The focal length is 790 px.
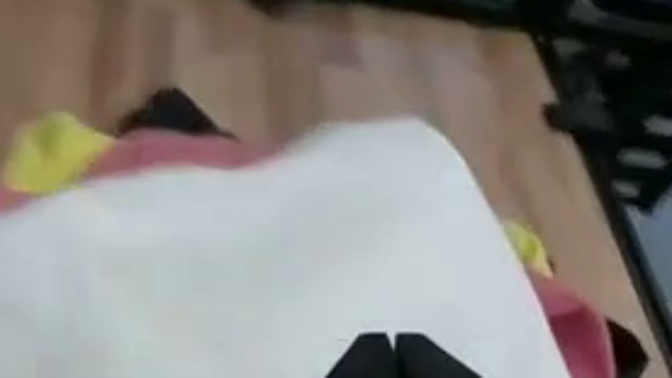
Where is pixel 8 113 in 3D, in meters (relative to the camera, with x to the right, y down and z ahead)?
(-0.187, -0.043, 0.449)

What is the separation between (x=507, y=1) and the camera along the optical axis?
2.107 ft

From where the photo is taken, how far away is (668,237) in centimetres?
157.5

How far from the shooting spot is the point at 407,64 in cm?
57.8

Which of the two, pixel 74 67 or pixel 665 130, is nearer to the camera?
pixel 74 67

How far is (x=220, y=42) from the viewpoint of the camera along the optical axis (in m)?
0.540

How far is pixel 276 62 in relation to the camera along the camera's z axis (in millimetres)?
541

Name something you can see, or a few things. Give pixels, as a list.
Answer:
- white cloth (188, 332)

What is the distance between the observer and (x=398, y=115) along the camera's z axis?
536 mm

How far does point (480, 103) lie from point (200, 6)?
20.9 cm

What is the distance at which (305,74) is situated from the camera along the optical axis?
539 millimetres

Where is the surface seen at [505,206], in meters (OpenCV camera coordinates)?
(0.107, 0.012, 0.504)

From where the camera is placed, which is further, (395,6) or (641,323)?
(395,6)

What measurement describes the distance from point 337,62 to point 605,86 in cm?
26.2

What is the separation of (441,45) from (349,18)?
2.87 inches

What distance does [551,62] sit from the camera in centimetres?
63.3

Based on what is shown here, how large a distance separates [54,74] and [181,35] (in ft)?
0.303
